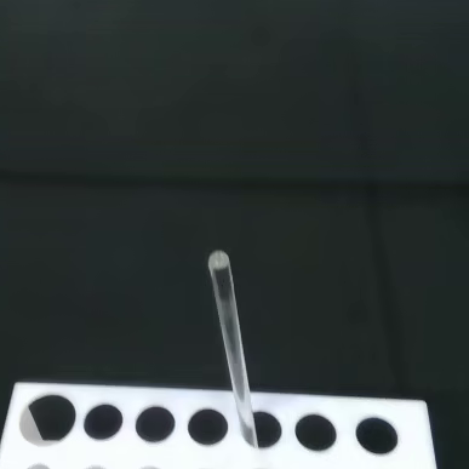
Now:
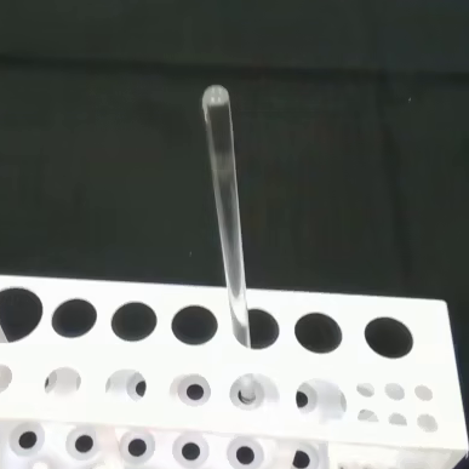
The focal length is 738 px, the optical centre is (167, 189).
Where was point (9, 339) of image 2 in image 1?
[45, 440]
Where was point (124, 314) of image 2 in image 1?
[146, 417]
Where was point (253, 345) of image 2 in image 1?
[259, 445]
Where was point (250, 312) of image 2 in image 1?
[255, 414]
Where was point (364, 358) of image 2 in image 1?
[355, 454]
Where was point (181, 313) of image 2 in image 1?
[195, 415]
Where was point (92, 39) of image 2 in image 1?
[111, 154]
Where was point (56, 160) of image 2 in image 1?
[81, 268]
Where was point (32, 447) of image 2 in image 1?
out of view
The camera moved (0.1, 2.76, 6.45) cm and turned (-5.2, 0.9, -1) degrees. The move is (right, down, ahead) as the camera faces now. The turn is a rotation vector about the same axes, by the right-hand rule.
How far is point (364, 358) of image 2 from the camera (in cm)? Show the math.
Match in image 1: (355, 454)
Lens distortion: small
Corrected for the turn = (355, 454) rotated by (5.2, -0.9, 1) degrees = (334, 383)
Parallax in x = 334 - 364 = -30 px
Pixels from centre = 334 - 167 = 167 px
Depth = (focal length * move right - pixels from centre * move ahead) / parallax = (738 * 0.1 - 167 * 6.45) / (-30) = (73.8 - 1077.15) / (-30) = -1003.35 / (-30) = 33.4 cm
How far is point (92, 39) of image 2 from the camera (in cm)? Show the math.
Match in image 1: (111, 154)
Lens distortion: small
Corrected for the turn = (111, 154) rotated by (5.2, -0.9, 1) degrees = (100, 85)
Parallax in y = 85 - 39 = 46 px
Pixels from centre = 85 - 189 = -104 px
Depth = (focal length * move down - pixels from centre * move ahead) / parallax = (738 * 2.76 - (-104) * 6.45) / 46 = (2036.88 - (-670.8)) / 46 = 2707.68 / 46 = 58.9 cm
